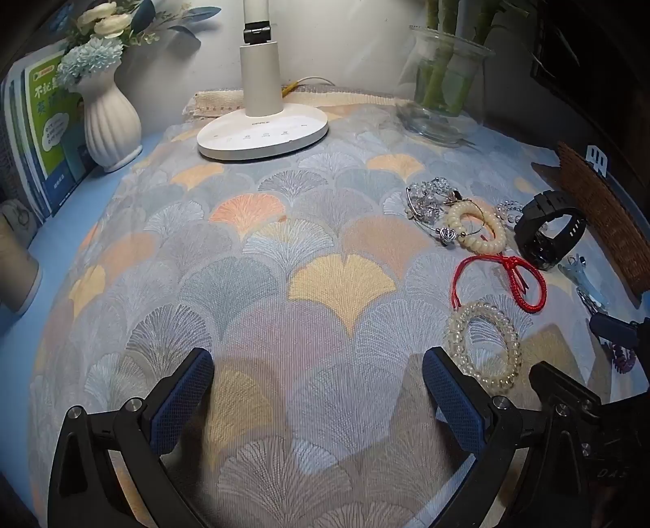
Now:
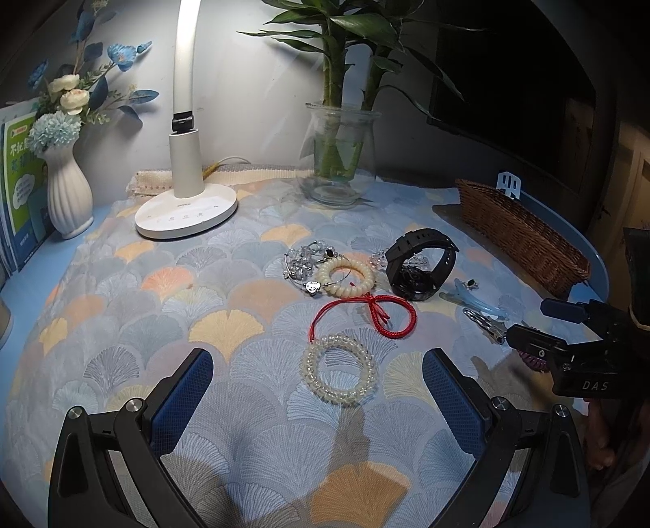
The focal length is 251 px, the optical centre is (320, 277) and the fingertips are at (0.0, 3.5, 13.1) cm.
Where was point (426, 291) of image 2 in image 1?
[552, 260]
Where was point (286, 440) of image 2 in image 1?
[426, 442]
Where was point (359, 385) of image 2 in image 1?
[506, 369]
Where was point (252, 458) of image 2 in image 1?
[382, 470]
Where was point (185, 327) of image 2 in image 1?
[282, 276]
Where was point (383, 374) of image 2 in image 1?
[522, 356]
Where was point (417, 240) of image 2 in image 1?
[558, 203]
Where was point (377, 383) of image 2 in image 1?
[518, 367]
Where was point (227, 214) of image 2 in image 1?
[319, 134]
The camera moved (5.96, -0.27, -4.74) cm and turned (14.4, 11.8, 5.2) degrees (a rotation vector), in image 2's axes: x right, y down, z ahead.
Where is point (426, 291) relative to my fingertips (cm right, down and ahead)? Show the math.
Same point in image 1: (552, 260)
Lens distortion: too large to triangulate
Depth by eye: about 23.0 cm
Right of the camera: about 10.5 cm
Down from the camera: about 1.4 cm
Offset = (right, down, depth) - fingertips = (10.5, 1.4, 23.0) - (0.0, 3.5, 13.1) = (10.5, -2.1, 9.9) cm
Is that point where the fingertips would close? no
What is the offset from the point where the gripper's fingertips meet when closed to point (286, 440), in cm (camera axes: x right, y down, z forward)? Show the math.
Same point in image 1: (426, 442)
Lens distortion: too large to triangulate
Depth by eye: about 12.4 cm
Right of the camera: about -2.0 cm
Down from the camera: about 9.6 cm
Offset = (right, down, depth) - fingertips = (-2.0, 9.6, 12.4) - (0.0, 3.5, 13.1) = (-2.0, 6.1, -0.7) cm
Is that point where the fingertips would close? no
